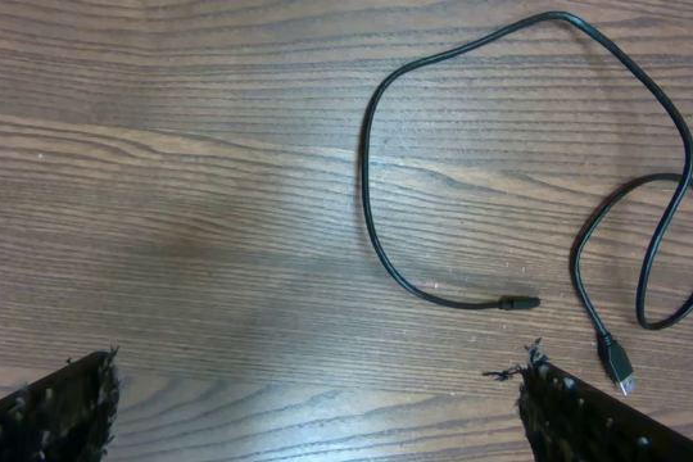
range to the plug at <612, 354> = 30.3 centimetres
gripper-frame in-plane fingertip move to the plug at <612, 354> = Right: 21.2 centimetres, down: 14.2 centimetres
